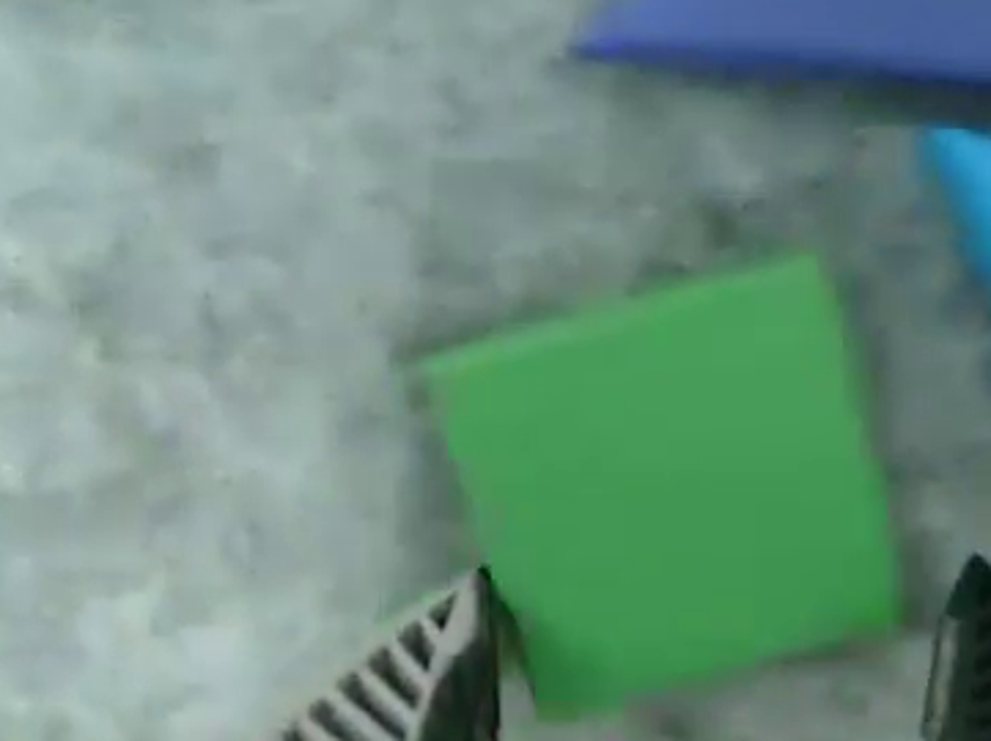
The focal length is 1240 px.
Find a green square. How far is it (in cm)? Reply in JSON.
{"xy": [662, 451], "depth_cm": 11.0}
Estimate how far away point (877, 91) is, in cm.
11.1
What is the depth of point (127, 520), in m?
0.115
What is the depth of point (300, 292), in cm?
11.1
